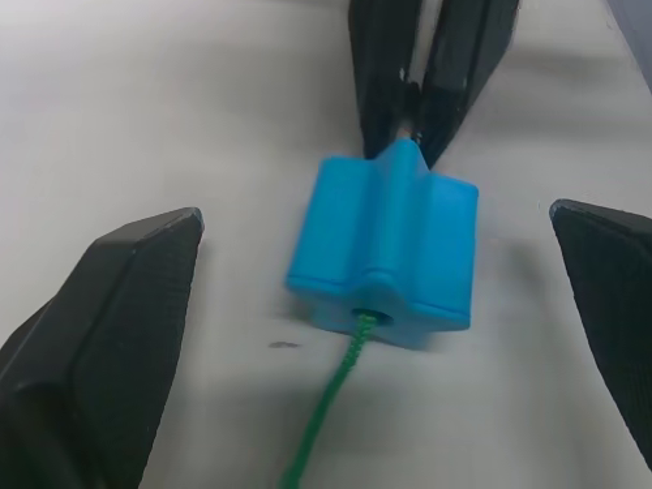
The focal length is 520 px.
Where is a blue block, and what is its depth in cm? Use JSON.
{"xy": [387, 240], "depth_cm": 8.8}
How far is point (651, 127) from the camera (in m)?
0.14
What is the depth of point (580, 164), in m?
0.13
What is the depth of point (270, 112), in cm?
13.4
